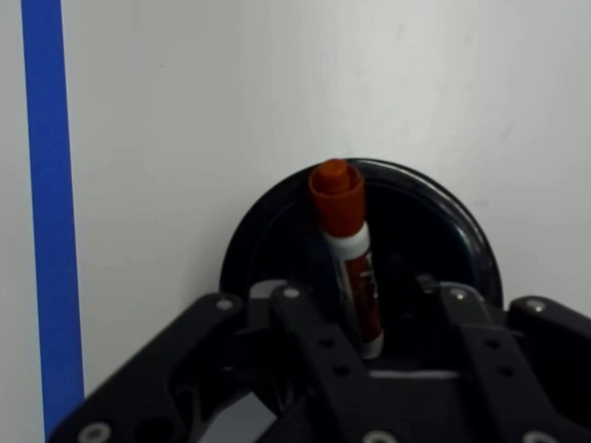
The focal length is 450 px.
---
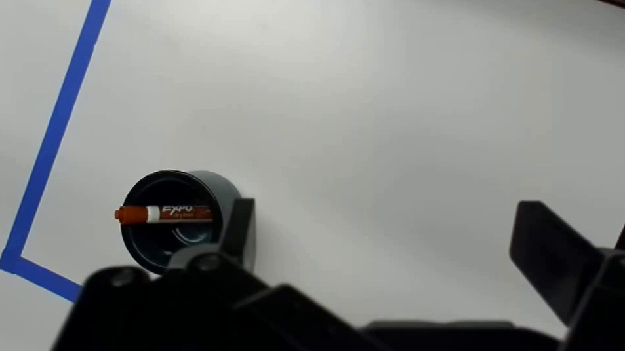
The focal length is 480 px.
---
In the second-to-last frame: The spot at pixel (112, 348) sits 25.0 cm from the camera.
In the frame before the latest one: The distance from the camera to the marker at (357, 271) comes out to 17.8 cm.
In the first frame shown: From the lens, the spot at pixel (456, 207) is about 16.9 cm away.
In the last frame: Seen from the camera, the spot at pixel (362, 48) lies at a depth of 51.2 cm.
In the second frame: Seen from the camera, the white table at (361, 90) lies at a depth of 51.5 cm.
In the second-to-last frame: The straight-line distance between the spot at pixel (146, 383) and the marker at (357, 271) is 10.5 cm.
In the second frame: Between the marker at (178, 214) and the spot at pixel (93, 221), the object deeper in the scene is the spot at pixel (93, 221).
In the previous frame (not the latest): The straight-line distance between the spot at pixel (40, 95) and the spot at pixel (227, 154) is 11.7 cm.
